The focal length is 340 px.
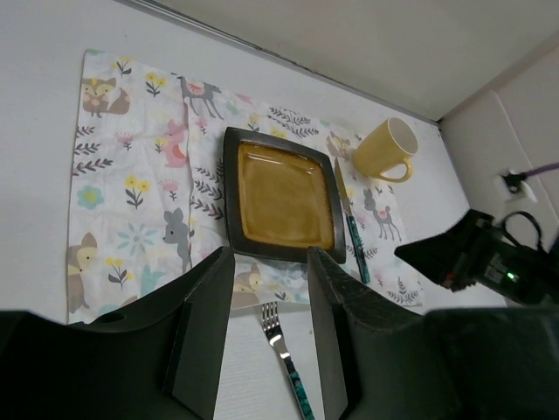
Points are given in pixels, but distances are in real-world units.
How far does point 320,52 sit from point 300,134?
219 mm

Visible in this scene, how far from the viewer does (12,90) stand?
0.366 meters

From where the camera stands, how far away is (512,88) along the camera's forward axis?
33.58 inches

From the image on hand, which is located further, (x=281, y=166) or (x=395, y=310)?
(x=281, y=166)

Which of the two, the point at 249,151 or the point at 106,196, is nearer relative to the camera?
the point at 106,196

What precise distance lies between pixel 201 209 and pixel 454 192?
676 millimetres

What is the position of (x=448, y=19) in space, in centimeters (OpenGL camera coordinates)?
(33.4, 39.1, -67.8)

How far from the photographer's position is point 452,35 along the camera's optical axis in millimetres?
715

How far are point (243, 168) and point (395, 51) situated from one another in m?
0.475

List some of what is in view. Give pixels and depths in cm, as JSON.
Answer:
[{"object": "yellow mug", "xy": [384, 147], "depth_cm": 59.2}, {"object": "square brown plate", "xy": [284, 197], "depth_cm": 51.5}, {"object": "fork", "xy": [281, 350], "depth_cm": 41.9}]

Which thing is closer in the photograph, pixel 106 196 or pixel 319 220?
pixel 106 196

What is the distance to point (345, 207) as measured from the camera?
58.8 cm

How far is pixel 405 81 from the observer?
821mm

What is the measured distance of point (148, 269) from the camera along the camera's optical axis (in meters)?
0.369

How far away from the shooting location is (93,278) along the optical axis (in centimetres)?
33.7

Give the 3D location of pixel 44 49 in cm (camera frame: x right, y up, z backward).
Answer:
(-28.4, 19.8, -40.4)

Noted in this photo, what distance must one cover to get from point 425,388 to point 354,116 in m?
0.744

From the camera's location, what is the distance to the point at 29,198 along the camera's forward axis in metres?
0.334
